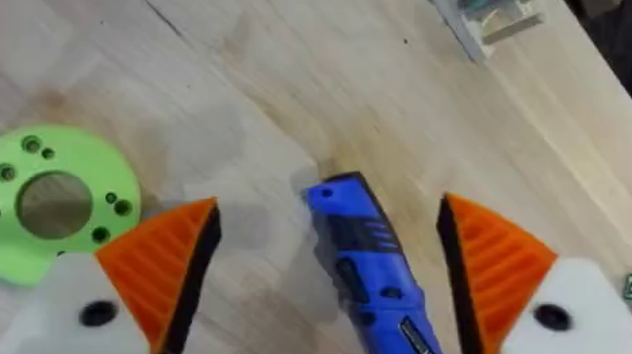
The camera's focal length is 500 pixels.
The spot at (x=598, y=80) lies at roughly 0.534m from the camera.
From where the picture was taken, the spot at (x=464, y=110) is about 0.438m away.
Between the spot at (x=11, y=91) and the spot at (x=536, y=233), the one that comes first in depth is the spot at (x=11, y=91).
